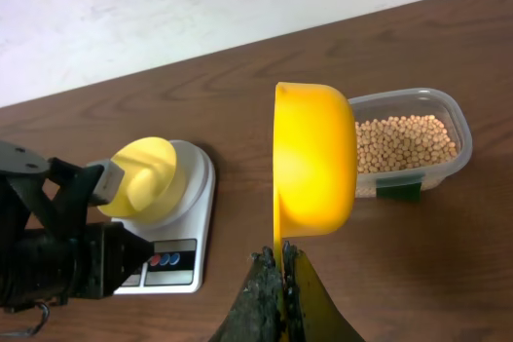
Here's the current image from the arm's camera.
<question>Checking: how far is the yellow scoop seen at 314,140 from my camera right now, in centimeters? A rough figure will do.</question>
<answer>About 10cm</answer>
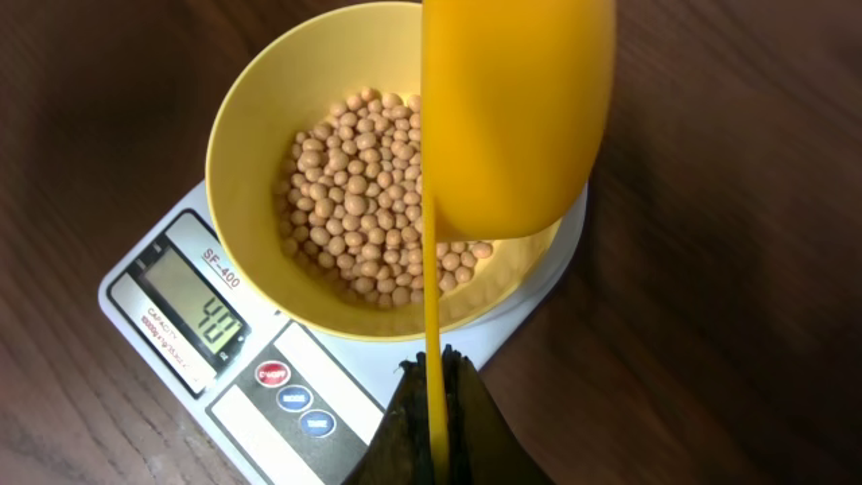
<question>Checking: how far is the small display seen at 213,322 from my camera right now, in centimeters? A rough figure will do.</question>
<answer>About 19cm</answer>
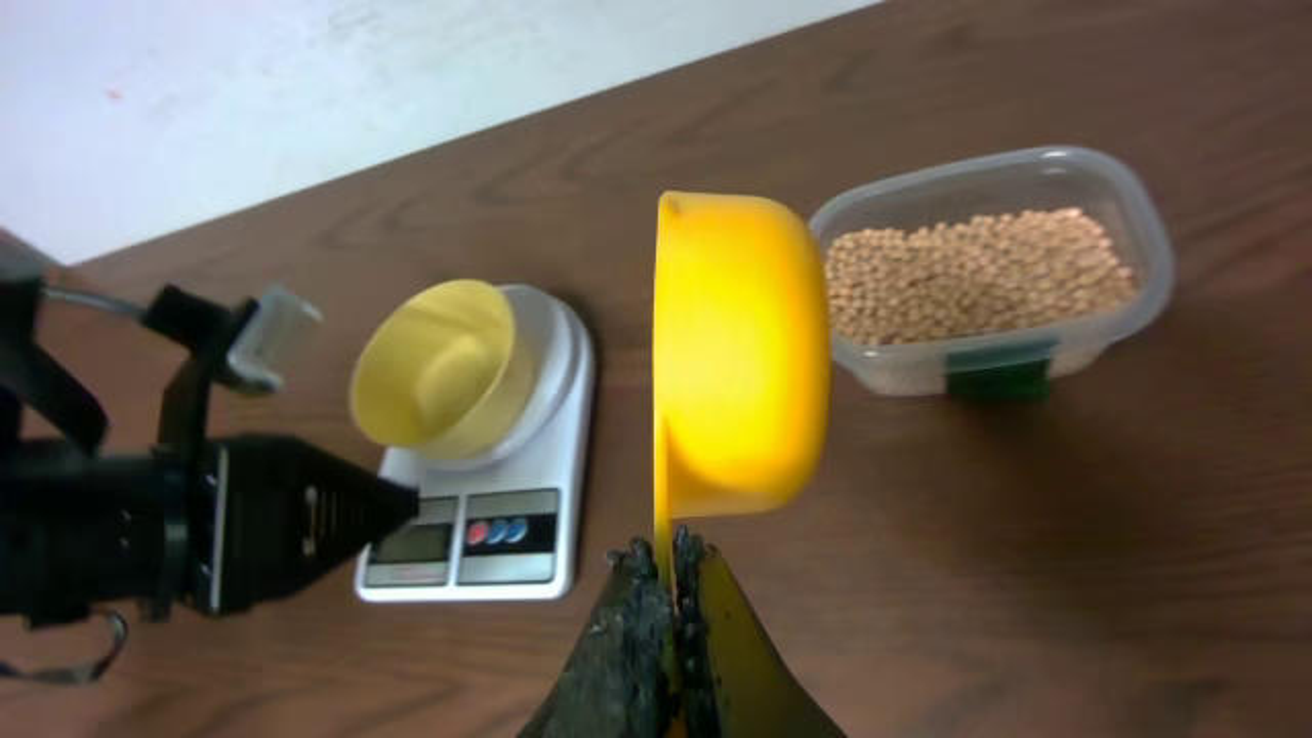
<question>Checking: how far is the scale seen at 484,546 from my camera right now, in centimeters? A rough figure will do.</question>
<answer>About 40cm</answer>
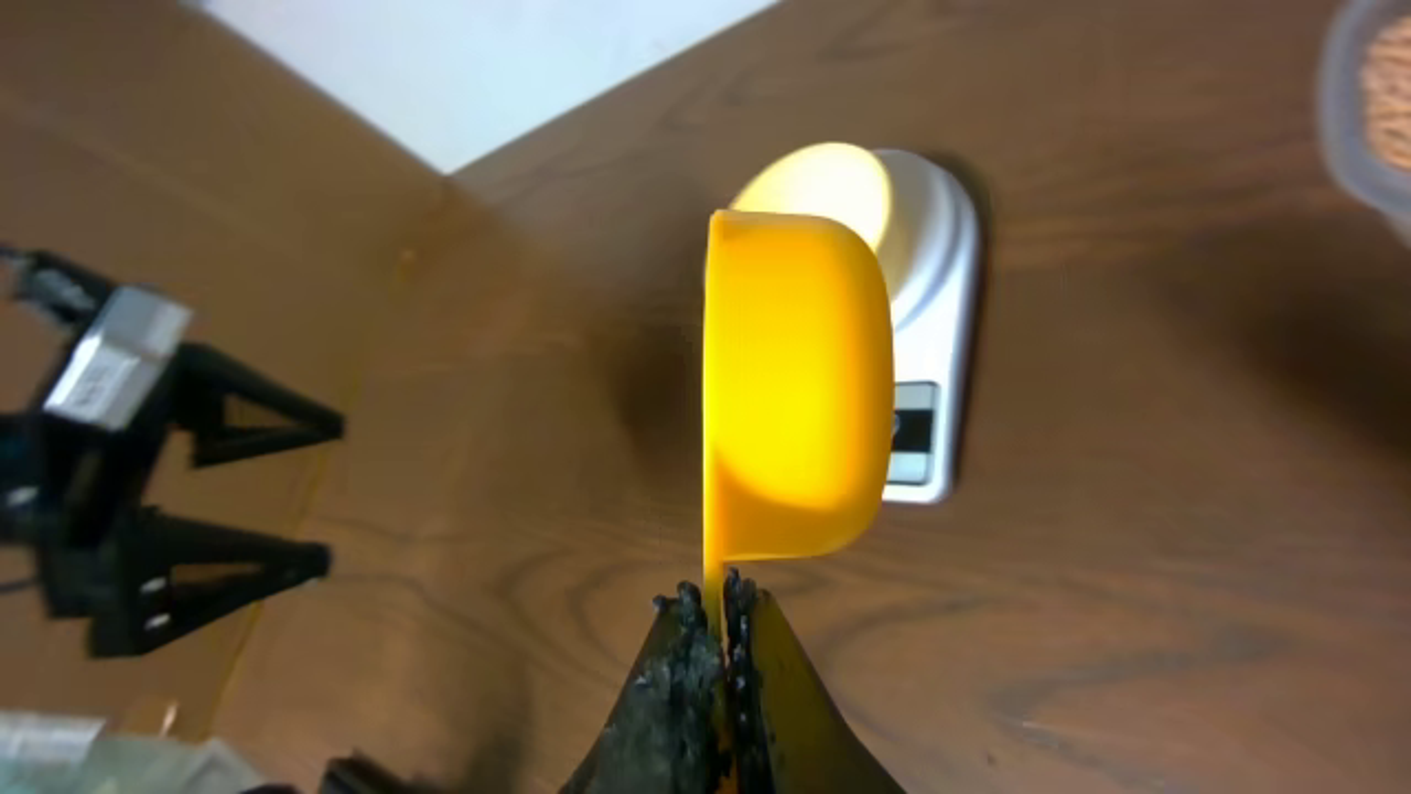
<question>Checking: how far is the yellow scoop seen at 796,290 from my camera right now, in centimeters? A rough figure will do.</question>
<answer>About 10cm</answer>
